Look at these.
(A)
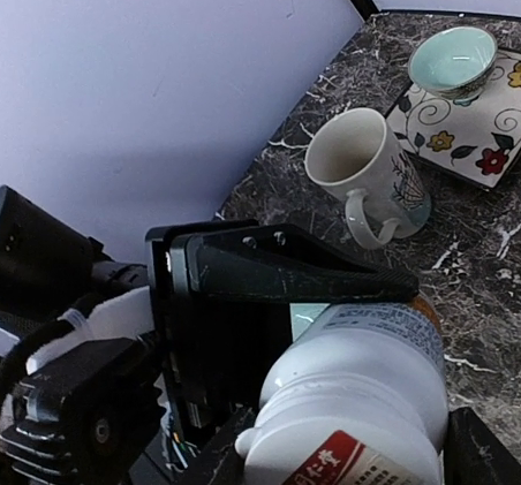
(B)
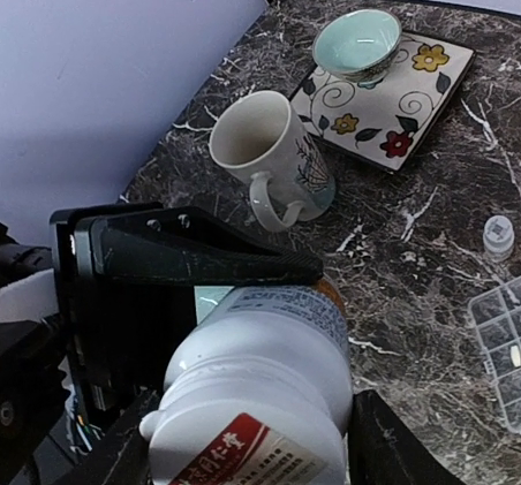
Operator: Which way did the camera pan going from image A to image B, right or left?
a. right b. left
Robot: a
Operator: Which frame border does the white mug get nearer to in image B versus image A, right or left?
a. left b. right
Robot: a
